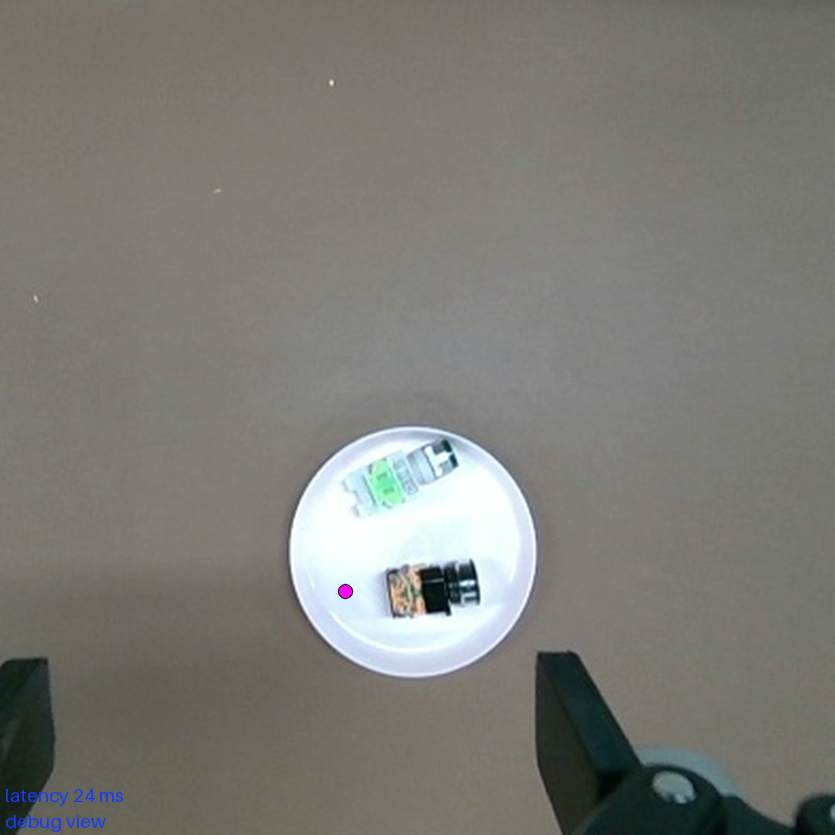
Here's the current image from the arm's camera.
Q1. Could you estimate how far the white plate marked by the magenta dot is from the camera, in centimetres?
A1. Depth: 62.8 cm.

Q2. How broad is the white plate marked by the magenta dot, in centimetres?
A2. Best guess: 18.5 cm.

